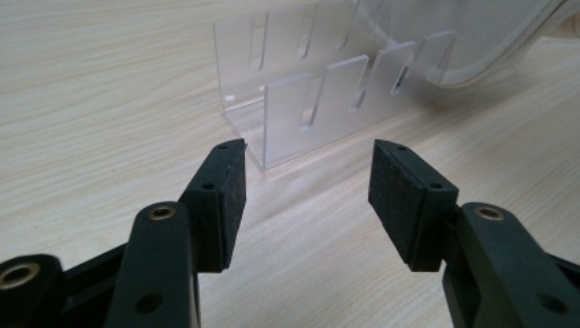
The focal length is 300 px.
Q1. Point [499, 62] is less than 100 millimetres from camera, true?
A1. No.

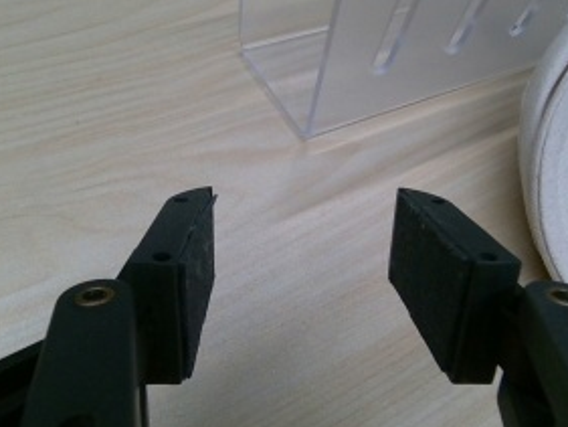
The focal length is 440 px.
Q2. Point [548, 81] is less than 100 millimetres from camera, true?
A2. No.

